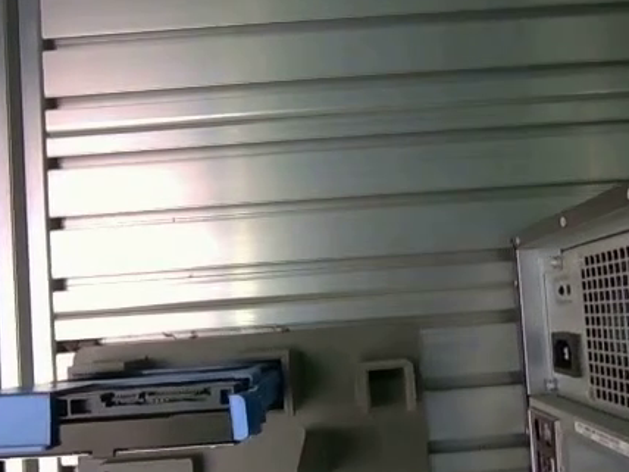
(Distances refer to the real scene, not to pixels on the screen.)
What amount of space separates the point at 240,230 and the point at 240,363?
0.283 ft

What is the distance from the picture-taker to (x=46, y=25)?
1.323ft

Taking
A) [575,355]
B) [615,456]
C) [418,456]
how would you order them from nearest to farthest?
[615,456]
[575,355]
[418,456]

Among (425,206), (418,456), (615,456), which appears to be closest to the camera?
(615,456)

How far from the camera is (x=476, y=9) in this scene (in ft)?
1.29

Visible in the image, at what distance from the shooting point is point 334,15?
0.40 meters

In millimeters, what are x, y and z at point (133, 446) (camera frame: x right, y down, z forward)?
(-67, 78, 212)

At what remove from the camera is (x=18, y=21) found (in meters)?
0.41

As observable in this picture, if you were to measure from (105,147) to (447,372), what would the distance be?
0.27 m

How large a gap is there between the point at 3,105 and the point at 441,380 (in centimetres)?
33.7

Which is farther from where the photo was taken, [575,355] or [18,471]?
[18,471]

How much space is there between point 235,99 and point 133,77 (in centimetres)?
7.0

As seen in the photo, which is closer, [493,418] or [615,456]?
[615,456]

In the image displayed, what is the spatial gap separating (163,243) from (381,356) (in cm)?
15.7

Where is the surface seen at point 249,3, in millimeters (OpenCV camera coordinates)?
(-43, -153, 401)

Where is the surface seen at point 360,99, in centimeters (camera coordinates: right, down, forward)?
(3.1, -8.9, 38.9)

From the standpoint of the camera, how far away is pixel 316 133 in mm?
387

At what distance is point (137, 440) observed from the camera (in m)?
0.21

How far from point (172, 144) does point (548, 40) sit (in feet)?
0.85

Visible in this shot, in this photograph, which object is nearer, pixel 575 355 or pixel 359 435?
pixel 575 355

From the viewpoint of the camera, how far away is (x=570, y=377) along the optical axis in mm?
316

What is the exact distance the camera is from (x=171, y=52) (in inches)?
15.68

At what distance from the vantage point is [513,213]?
0.38 metres
